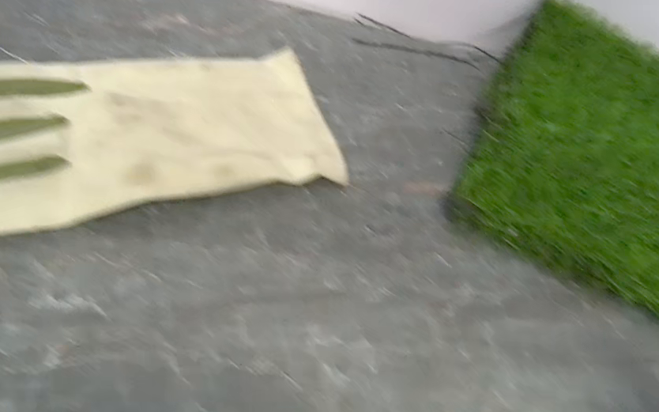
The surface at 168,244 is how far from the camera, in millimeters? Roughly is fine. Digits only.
305
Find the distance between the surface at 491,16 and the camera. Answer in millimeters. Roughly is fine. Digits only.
540
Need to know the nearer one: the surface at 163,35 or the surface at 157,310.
surface at 157,310
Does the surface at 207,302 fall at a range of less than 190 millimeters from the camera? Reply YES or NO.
NO
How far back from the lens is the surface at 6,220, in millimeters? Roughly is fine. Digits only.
285
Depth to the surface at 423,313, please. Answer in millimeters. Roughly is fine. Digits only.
314
